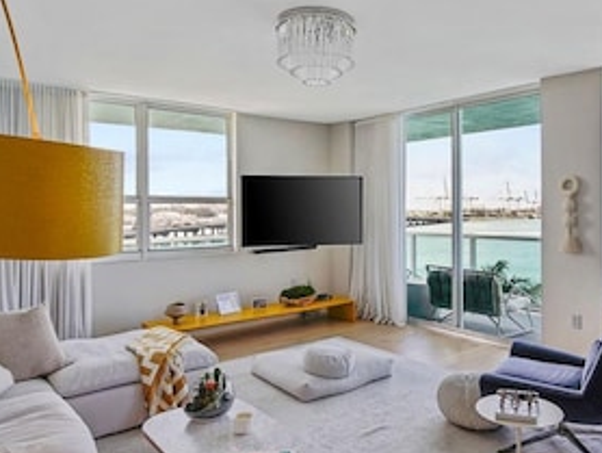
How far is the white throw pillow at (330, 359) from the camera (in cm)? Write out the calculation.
Edges: (303, 361), (352, 361)
Real size ≈ 36.0 cm
Apparent size = 352 - 303 = 49 px
Focal length ≈ 510 px
Depth = focal length × real size / apparent size = 510 × 36.0 / 49 = 374.7 cm
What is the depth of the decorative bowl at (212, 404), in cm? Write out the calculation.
Edges: (185, 403), (233, 403)
Real size ≈ 24.1 cm
Apparent size = 233 - 185 = 48 px
Depth = focal length × real size / apparent size = 510 × 24.1 / 48 = 256.1 cm
